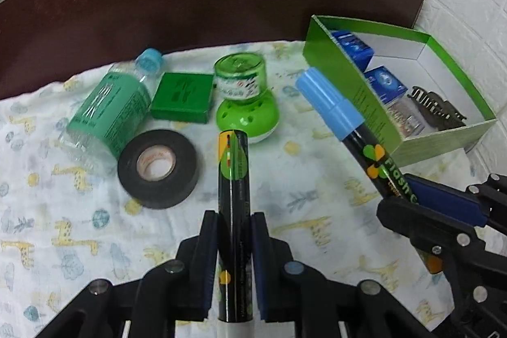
Query: What gripper opening do I need for the tape roll at <158, 163>, in mm? No need to be exact. Format: JSON
Result: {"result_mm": 72}
Query: I want to know how far the patterned cloth is from the camera. (Unit: mm) No need to be exact. Format: JSON
Result: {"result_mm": 185}
